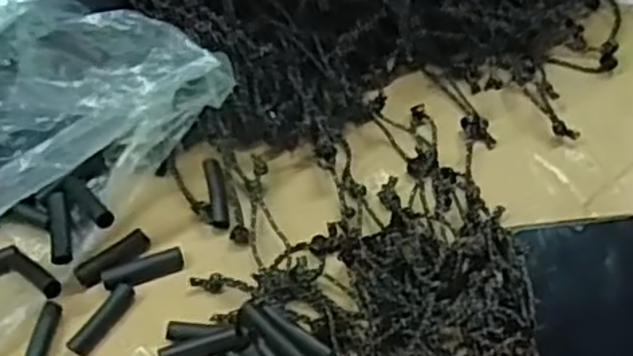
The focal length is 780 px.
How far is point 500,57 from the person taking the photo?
43.1 centimetres

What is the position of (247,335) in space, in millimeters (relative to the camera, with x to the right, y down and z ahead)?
(-30, 70, 343)

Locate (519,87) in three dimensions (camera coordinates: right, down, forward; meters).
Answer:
(0.111, -0.049, 0.427)

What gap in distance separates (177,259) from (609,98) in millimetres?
250

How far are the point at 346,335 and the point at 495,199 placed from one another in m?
0.107

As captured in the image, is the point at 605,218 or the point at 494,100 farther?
the point at 494,100

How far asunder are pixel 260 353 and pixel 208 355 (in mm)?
24

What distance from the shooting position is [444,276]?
35.4 centimetres

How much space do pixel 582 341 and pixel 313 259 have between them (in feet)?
0.427

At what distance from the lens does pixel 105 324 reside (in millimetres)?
357

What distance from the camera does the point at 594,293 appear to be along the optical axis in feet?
1.160

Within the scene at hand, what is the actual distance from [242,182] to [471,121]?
0.404 feet

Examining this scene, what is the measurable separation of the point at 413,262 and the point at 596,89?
0.161m

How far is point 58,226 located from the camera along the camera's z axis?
377 mm

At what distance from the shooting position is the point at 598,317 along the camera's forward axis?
34.8 cm

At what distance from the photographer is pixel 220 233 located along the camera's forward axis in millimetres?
384

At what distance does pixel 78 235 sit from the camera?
1.227ft

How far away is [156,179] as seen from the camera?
39.5 cm

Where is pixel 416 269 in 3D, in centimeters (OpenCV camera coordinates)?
(4.6, 4.2, 35.5)
